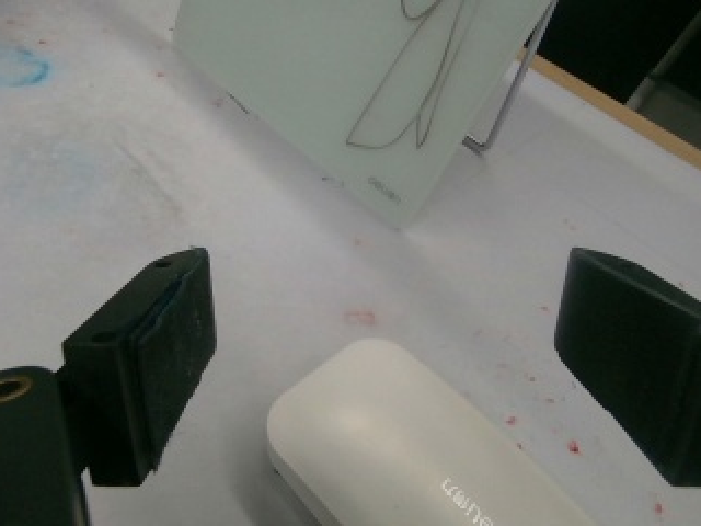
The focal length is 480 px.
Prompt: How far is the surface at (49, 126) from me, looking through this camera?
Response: Around 10 in.

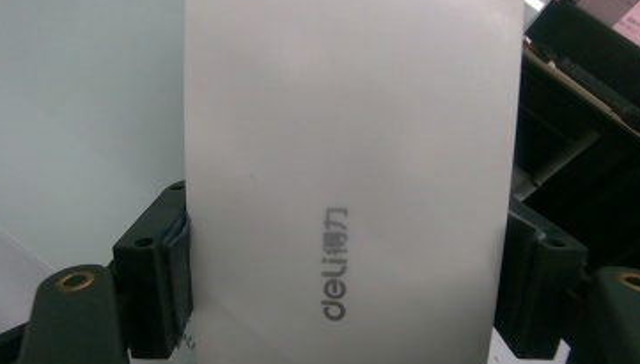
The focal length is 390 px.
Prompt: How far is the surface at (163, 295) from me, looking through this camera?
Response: Around 3 in.

